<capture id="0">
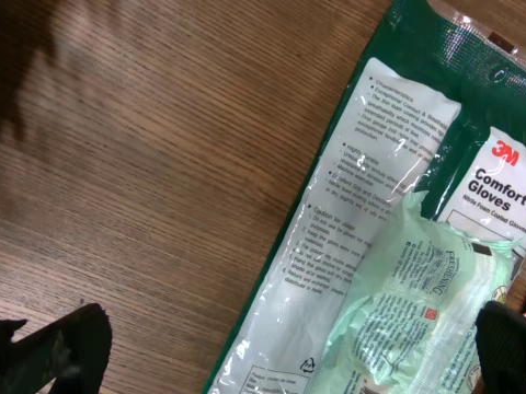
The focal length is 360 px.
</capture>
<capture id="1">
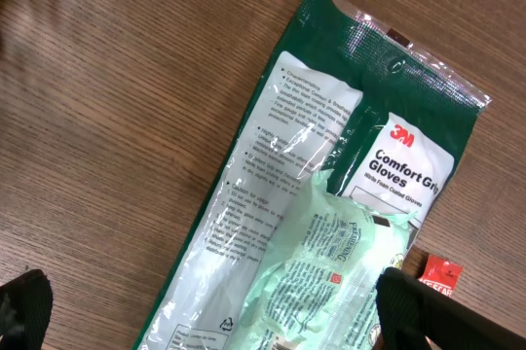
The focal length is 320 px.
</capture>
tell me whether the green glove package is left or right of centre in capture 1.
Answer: right
